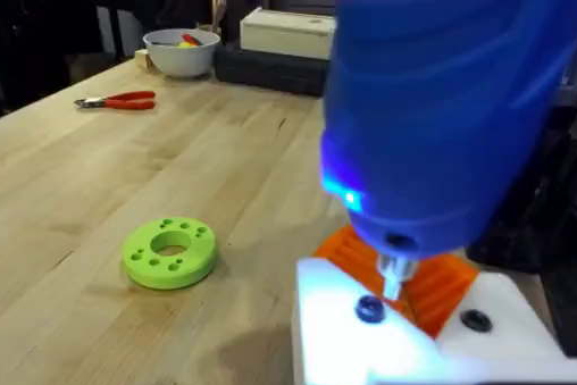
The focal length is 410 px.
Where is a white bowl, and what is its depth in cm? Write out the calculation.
Pixel: (183, 63)
Edge pixels: (149, 53), (212, 53)
Span in pixels = 212 - 149 = 63 px
Physical span ≈ 12.2 cm
Depth = focal length × physical span / span in pixels = 410 × 12.2 / 63 = 79.4 cm
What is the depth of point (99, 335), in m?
0.333
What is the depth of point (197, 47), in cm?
78.5
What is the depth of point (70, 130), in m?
0.635
